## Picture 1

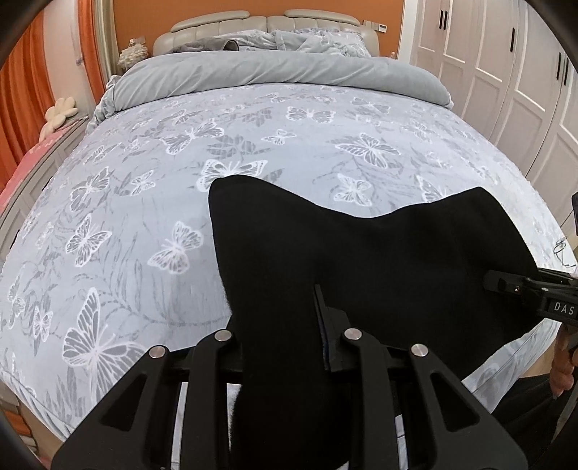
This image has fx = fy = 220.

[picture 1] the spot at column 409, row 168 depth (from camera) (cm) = 37.2
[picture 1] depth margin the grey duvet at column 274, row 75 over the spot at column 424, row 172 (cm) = 36.7
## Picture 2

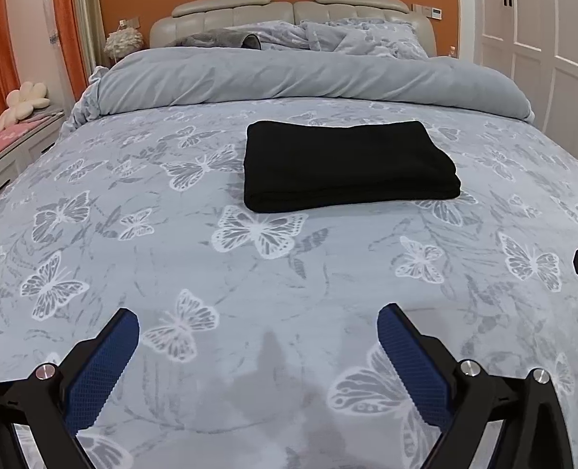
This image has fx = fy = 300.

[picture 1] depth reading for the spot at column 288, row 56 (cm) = 72.1
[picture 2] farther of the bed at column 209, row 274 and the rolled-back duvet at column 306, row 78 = rolled-back duvet
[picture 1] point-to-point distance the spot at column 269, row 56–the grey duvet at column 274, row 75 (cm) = 11.2
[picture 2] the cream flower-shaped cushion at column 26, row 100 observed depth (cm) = 129.9
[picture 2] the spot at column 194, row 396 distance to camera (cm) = 19.9
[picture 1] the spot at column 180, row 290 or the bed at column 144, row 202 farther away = bed at column 144, row 202
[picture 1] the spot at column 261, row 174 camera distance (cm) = 34.1
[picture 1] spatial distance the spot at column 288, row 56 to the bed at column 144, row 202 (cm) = 84.7
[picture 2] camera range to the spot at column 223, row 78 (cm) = 85.4
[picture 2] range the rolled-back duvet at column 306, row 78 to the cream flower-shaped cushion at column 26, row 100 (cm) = 201.7
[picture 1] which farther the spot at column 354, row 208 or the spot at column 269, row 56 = spot at column 269, row 56
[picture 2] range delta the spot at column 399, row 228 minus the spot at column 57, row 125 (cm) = -106.2
